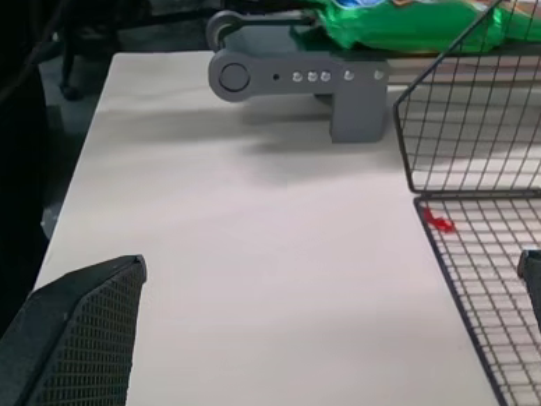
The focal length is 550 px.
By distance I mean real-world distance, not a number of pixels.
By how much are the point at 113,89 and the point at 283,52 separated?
223mm

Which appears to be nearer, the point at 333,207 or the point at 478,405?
the point at 478,405

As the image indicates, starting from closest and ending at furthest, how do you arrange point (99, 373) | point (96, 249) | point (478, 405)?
1. point (99, 373)
2. point (478, 405)
3. point (96, 249)

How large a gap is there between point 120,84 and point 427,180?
34.0cm

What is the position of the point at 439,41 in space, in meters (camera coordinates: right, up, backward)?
(0.128, 0.121, -0.421)

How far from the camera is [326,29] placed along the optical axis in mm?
424

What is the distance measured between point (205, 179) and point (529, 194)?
0.758 feet

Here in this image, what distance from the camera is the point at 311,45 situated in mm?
435

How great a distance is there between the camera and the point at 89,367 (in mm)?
73

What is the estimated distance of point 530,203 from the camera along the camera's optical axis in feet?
1.25

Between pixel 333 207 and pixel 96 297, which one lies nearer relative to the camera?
pixel 96 297

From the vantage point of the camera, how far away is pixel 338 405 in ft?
0.79

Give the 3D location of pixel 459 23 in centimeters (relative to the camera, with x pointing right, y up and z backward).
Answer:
(14.3, 13.5, -42.3)

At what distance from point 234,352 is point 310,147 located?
0.22 meters

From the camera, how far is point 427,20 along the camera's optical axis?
1.366ft

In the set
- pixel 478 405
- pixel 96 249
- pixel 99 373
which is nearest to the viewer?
pixel 99 373

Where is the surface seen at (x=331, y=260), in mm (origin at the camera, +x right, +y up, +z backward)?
(37, -34, -328)

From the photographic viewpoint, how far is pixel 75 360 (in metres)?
0.07

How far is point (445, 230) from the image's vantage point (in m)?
0.35

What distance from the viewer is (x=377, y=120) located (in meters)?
0.45

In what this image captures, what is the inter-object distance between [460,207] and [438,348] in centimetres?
13.4

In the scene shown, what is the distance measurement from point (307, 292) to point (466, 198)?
0.489 ft
